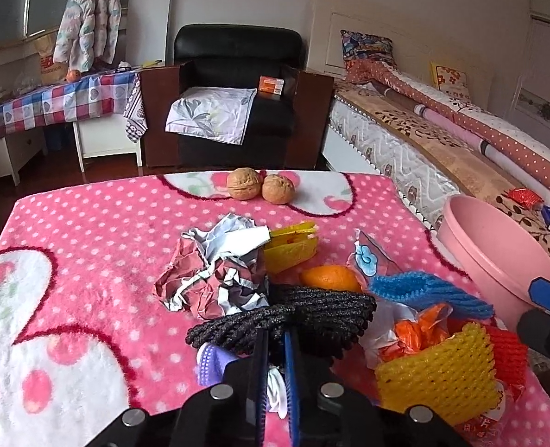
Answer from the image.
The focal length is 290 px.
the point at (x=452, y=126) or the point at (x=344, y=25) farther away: point at (x=344, y=25)
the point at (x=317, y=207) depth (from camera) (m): 0.33
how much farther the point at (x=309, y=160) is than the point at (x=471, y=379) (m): 1.41
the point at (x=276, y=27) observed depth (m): 1.64
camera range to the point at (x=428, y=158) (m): 0.73
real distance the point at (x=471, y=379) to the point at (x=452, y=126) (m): 1.09
